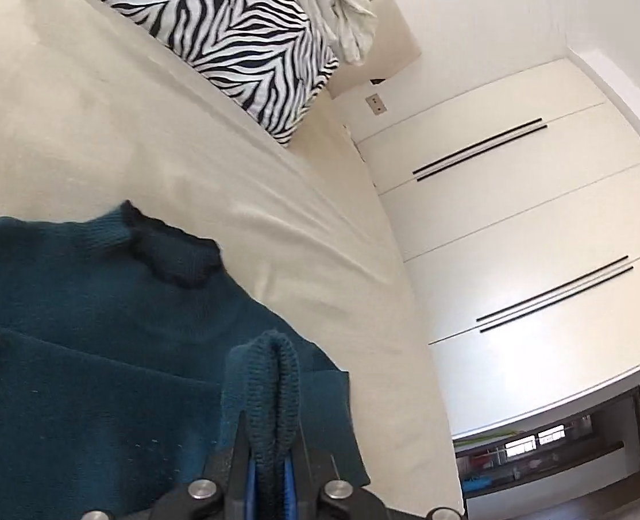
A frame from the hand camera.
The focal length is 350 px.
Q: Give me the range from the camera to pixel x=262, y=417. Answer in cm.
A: Around 8.7 centimeters.
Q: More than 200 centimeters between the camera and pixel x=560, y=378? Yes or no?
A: no
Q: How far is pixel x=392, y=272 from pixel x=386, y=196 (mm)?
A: About 1112 millimeters, straight-line.
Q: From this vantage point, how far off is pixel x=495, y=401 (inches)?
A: I'd estimate 51.2 inches.
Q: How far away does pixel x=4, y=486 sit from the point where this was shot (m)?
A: 0.071 meters.
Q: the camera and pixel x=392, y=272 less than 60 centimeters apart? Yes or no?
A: no
